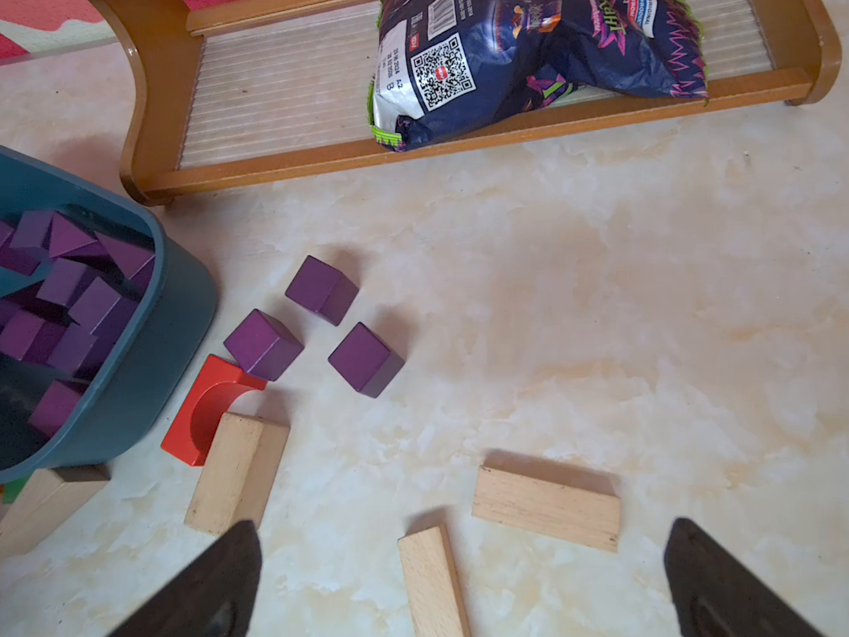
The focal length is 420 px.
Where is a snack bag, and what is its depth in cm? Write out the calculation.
Position in the image: (537, 41)
Endpoints: (377, 57), (681, 2)
Apparent size = sqrt((681 - 377)**2 + (57 - 2)**2) = 309 px
Real size ~ 19.2 cm
Depth = focal length * real size / apparent size = 420 * 19.2 / 309 = 26.1 cm
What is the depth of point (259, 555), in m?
0.10
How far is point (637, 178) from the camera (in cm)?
29.0
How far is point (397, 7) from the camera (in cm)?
29.4
